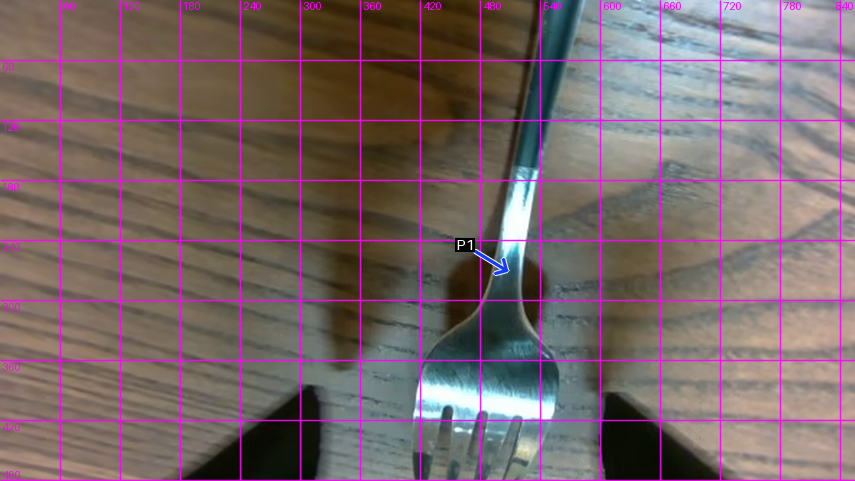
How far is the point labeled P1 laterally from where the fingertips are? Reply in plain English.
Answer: Close to 0.8cm right.
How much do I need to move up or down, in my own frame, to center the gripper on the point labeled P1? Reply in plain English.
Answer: A correction of 3.1cm up.
